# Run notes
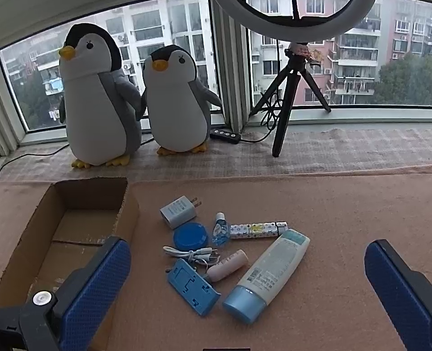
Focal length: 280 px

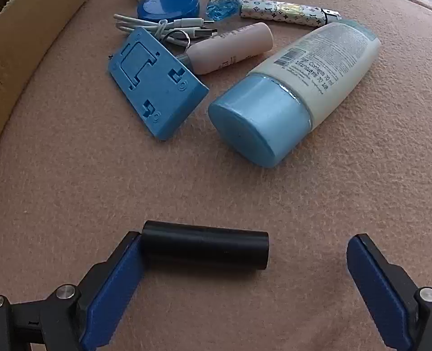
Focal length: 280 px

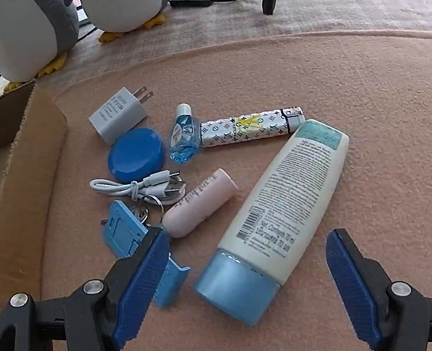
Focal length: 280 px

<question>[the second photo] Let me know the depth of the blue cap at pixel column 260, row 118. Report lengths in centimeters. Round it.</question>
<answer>11 cm</answer>
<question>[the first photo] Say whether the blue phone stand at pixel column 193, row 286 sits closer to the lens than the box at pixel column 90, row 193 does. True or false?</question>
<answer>True</answer>
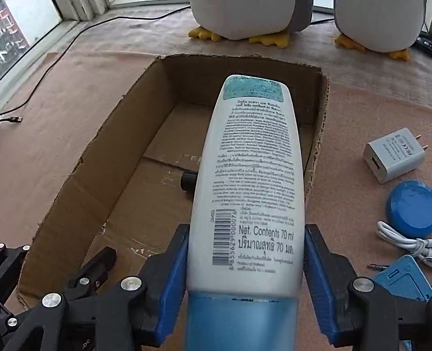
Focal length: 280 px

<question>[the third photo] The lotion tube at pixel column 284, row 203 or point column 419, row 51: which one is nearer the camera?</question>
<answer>The lotion tube at pixel column 284, row 203</answer>
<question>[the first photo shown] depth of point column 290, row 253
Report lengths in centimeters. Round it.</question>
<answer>33 cm</answer>
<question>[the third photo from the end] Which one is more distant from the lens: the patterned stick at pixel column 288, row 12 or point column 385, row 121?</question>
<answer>The patterned stick at pixel column 288, row 12</answer>
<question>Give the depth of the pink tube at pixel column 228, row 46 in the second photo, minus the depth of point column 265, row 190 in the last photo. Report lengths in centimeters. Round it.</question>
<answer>5 cm</answer>
